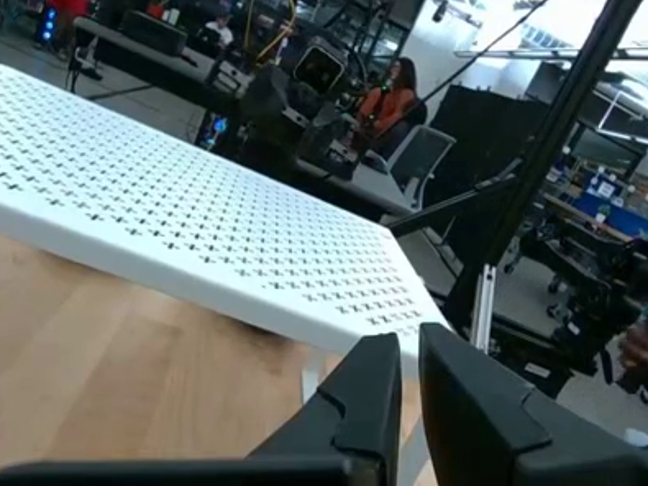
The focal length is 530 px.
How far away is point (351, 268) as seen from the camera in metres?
0.312

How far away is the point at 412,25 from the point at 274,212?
4.342 metres

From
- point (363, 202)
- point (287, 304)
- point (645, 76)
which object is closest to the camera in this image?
point (287, 304)

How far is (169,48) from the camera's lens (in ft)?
4.192

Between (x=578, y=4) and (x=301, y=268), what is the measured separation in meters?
4.482

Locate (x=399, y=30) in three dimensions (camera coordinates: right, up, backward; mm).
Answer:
(612, 1714, -4269)

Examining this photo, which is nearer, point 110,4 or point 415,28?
point 110,4

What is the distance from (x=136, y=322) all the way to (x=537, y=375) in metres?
0.751

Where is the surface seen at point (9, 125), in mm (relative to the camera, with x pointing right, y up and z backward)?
(-157, 58, -272)

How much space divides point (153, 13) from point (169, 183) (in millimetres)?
1136

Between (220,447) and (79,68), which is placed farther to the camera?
(79,68)

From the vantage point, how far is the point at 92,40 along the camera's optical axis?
1280 millimetres

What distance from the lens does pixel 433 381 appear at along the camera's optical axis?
0.290 feet

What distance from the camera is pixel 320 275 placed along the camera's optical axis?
27.9cm

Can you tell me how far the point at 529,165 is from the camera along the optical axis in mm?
809

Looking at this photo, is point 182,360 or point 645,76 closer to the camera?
point 182,360

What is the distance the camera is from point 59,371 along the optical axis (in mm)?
342

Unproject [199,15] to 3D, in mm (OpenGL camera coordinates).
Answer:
(-316, 577, -1369)

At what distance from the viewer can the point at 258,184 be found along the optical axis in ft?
1.268

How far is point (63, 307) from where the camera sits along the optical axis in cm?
40.3

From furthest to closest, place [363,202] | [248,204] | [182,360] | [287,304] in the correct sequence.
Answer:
1. [363,202]
2. [182,360]
3. [248,204]
4. [287,304]

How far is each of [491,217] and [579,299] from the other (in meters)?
0.238

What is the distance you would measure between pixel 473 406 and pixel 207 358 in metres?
0.374
